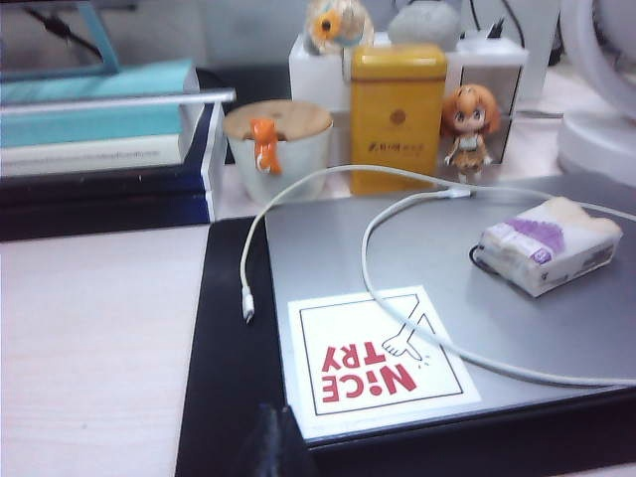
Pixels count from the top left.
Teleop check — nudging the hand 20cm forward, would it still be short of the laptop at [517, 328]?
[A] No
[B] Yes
[A]
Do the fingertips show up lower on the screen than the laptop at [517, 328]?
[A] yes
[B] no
[A]
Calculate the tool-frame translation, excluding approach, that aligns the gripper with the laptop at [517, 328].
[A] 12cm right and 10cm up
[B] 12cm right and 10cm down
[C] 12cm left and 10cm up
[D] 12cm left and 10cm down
[B]
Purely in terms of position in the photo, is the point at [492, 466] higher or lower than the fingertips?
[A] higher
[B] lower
[B]
